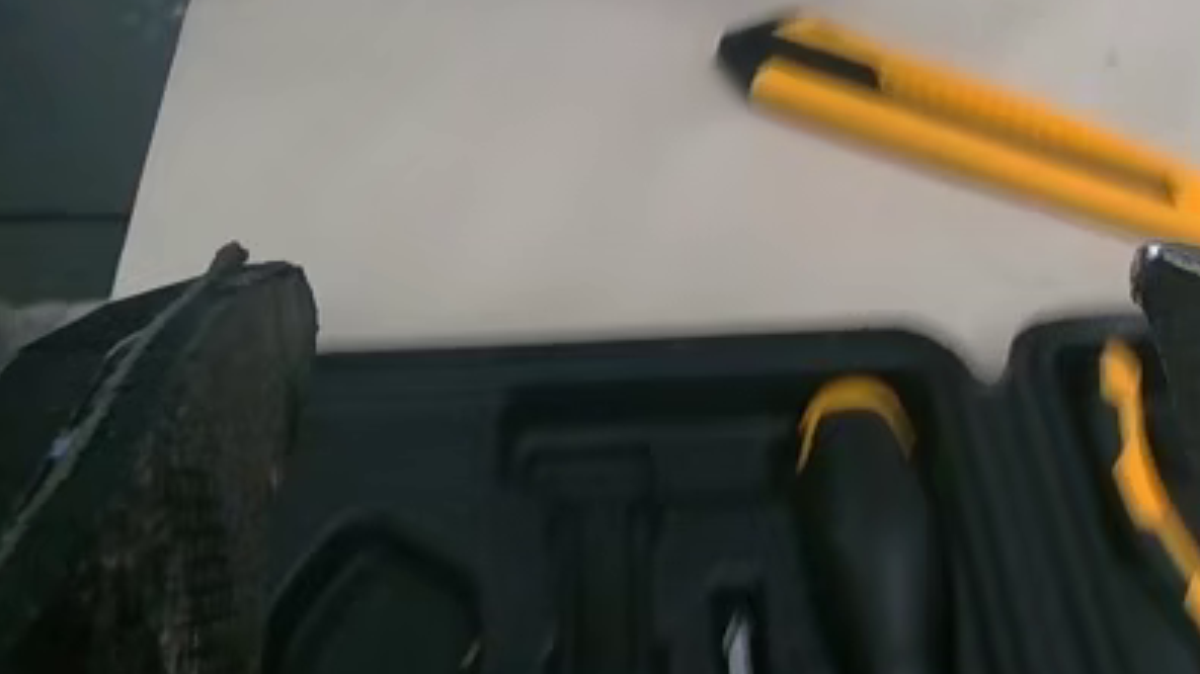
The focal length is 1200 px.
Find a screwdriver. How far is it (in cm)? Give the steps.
Position in the image: (864, 511)
Edge pixels: (835, 647), (942, 625)
Size in pixels = sqrt((942 - 835)^2 + (647 - 625)^2) = 109 px
True size: about 2.0 cm
Depth = focal length * true size / size in pixels = 1200 * 2.0 / 109 = 22.0 cm
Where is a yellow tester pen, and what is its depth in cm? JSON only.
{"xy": [809, 71], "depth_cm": 33.0}
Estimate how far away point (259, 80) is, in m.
0.342
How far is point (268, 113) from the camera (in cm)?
33.4
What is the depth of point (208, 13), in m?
0.361
